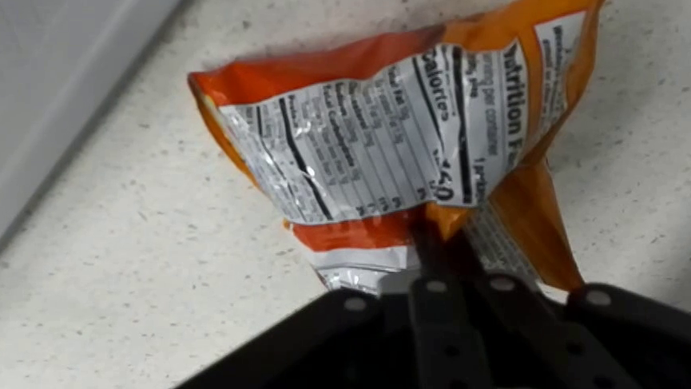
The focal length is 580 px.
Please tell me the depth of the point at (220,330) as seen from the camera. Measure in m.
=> I'd estimate 0.270 meters.
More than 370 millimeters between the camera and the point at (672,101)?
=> no
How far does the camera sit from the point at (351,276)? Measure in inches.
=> Estimated at 6.6 inches.
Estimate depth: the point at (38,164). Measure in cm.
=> Roughly 17.1 centimeters.
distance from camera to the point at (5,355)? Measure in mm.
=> Roughly 264 millimeters from the viewpoint.
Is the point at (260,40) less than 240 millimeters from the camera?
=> yes
